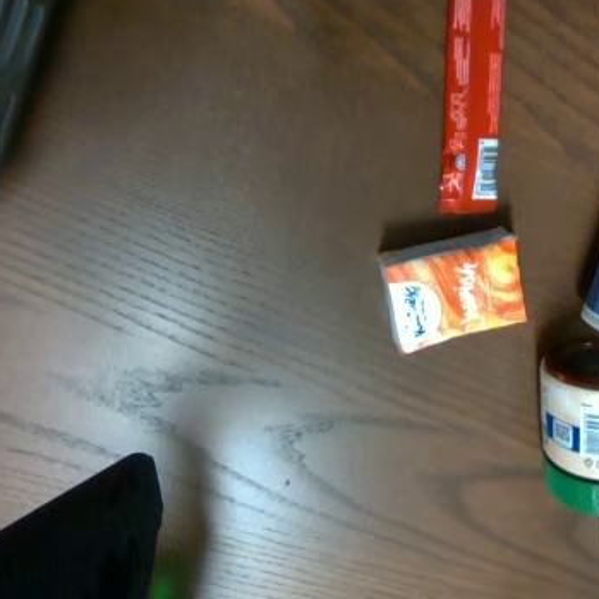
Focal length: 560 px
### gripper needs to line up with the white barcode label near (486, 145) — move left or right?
right

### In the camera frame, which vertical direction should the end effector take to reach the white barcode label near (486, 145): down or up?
up

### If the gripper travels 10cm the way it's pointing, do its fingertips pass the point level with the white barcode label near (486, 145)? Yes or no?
no

